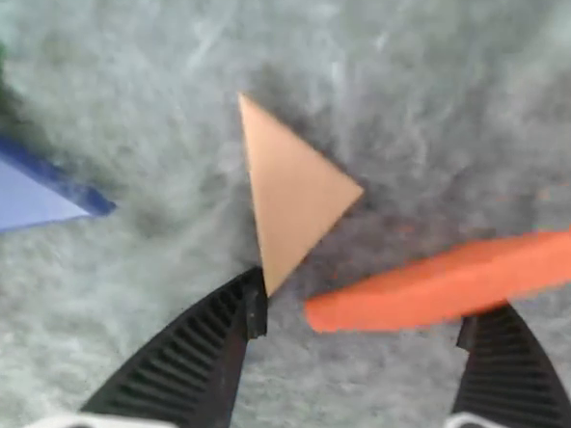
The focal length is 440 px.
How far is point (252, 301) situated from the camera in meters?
0.108

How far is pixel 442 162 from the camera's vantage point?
0.097 meters

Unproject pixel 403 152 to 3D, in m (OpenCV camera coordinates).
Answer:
(0.026, -0.013, 0.096)

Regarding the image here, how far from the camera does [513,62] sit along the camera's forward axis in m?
0.086

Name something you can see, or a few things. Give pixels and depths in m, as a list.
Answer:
- tan triangle [291,199]: 0.098 m

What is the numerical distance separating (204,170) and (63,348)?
7.0cm

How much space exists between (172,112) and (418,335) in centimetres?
8.3

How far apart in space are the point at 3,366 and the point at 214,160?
93mm

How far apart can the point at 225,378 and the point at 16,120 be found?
0.073 meters

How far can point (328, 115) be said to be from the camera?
0.303 feet

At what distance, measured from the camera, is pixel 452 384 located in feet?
0.401

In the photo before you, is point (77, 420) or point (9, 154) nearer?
point (77, 420)

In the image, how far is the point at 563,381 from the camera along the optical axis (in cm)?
12.2

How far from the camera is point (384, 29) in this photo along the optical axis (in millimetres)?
84

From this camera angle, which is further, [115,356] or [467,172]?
[115,356]

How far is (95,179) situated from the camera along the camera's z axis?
10.2 cm

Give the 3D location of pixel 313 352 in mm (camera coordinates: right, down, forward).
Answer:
(8, 38, 119)
